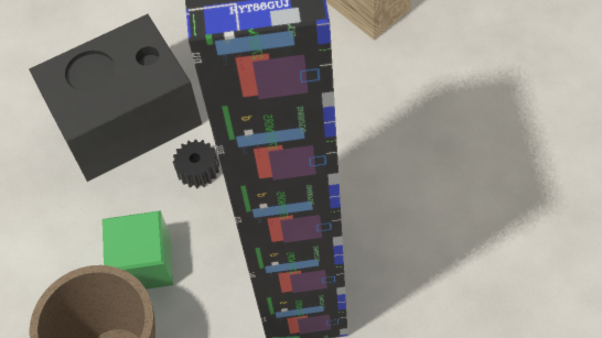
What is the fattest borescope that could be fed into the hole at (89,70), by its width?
26mm
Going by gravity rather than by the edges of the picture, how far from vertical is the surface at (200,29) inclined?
90°
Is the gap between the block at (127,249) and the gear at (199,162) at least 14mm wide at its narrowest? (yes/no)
Yes
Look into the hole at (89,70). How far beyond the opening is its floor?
3mm
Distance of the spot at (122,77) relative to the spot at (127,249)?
92mm
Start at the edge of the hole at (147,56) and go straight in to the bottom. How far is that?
8mm
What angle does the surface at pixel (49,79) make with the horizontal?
0°
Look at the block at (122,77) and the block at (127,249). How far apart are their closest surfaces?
40mm
